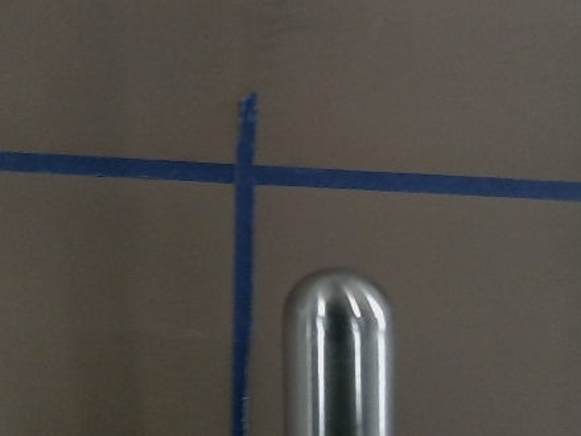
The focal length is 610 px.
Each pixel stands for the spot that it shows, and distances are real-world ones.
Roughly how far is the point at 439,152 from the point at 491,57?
60 mm

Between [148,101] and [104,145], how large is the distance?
32 millimetres

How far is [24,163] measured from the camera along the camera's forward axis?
1.029 ft

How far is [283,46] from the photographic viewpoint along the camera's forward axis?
328mm

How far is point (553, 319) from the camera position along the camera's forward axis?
328mm

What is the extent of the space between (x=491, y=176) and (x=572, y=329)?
94 millimetres

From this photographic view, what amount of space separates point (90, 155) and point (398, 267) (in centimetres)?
16.9

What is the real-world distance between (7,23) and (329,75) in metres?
0.167

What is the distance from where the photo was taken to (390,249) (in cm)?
32.3

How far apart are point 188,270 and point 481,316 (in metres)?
0.156

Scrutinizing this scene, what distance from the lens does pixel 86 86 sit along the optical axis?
0.320 m

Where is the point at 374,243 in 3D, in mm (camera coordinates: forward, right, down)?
(323, 44, 14)

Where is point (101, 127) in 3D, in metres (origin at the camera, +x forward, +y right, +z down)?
(0.319, -0.097, -0.046)

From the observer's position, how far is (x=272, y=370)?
0.314 metres

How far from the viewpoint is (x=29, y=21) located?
32.0 cm

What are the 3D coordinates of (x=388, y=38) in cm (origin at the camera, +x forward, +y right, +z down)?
(33.2, 5.3, -9.6)

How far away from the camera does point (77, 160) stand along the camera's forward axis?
1.035 feet

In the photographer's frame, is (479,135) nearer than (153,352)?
No

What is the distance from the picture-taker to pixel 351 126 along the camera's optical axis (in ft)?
1.073
